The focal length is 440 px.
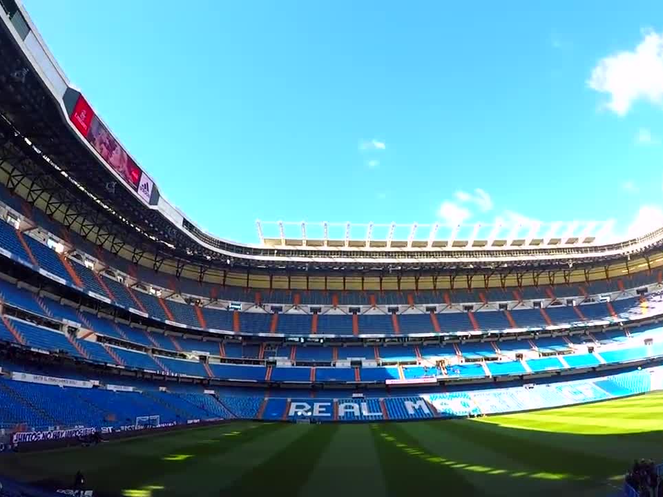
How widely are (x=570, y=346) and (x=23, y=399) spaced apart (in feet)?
164

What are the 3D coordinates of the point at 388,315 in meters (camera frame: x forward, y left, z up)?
(54.33, -7.25, -8.32)

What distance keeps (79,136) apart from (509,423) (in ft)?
108

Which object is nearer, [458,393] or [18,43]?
[18,43]

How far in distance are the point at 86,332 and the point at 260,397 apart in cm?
1707

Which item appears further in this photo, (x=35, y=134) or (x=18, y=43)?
(x=35, y=134)

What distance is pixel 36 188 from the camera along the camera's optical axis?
115ft

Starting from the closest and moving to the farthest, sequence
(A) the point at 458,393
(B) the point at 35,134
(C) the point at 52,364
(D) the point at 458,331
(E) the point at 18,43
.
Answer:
(E) the point at 18,43
(B) the point at 35,134
(C) the point at 52,364
(A) the point at 458,393
(D) the point at 458,331

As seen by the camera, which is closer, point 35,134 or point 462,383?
point 35,134

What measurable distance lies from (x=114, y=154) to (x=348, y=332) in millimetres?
31150

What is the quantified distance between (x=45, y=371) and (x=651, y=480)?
33.7 metres

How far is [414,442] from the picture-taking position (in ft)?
81.1

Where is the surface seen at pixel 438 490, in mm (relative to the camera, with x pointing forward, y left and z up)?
(13380, -3342, -7523)

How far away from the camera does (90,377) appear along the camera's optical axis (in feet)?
115

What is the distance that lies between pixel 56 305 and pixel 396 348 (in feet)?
110

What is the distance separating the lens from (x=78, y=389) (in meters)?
31.7

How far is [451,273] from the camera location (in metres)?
54.6

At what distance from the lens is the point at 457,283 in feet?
186

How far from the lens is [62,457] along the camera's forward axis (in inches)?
814

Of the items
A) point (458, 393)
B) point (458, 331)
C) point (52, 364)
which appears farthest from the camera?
point (458, 331)

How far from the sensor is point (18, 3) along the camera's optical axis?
20.2m

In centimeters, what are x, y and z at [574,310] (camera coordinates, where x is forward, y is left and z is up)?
(5173, -3023, -776)

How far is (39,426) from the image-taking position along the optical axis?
23.8 metres
